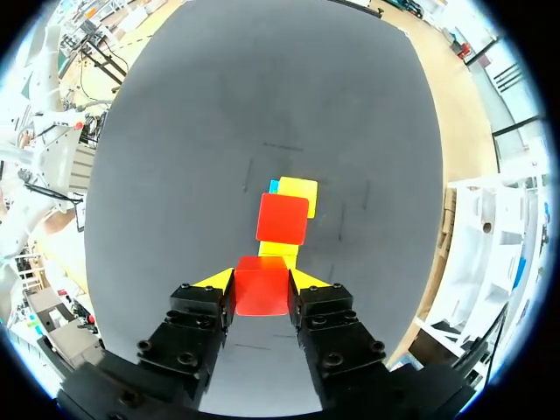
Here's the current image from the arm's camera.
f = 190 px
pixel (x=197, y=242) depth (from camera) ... 0.233 metres.
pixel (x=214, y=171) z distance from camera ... 0.235 metres.
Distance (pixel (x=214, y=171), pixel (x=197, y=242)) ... 0.098 metres.
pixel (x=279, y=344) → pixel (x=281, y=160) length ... 0.272 metres.
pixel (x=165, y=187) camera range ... 0.237 metres.
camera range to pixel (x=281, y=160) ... 0.233 metres.
